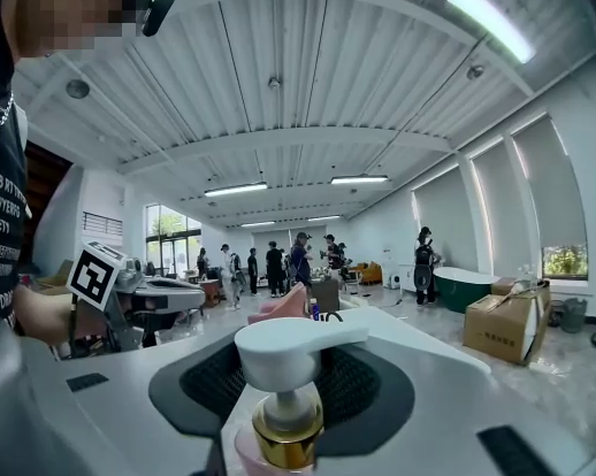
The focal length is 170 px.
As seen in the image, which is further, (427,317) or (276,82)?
(427,317)

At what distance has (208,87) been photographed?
1261 mm

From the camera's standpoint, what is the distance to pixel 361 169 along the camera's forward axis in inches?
139.30

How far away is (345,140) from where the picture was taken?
2206 mm

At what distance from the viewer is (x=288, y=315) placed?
6.238ft

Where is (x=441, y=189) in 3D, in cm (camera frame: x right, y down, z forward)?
(308.3, -105.1, 312.0)

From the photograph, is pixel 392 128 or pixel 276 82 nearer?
pixel 276 82

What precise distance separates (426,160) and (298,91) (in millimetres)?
3077

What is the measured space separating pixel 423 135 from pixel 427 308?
3.026m

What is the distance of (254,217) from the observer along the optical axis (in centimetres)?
510.0

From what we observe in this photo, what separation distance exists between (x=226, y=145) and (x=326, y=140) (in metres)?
1.330

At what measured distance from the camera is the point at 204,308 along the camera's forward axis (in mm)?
4158

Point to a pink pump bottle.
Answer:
(285, 432)

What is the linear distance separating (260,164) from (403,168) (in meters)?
3.179

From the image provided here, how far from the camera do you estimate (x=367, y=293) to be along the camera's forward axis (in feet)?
14.776

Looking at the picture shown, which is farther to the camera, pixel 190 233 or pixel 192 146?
pixel 190 233

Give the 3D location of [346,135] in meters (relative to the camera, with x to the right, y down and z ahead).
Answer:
(0.691, -1.424, 2.182)

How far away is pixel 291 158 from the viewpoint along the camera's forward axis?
2.835 metres
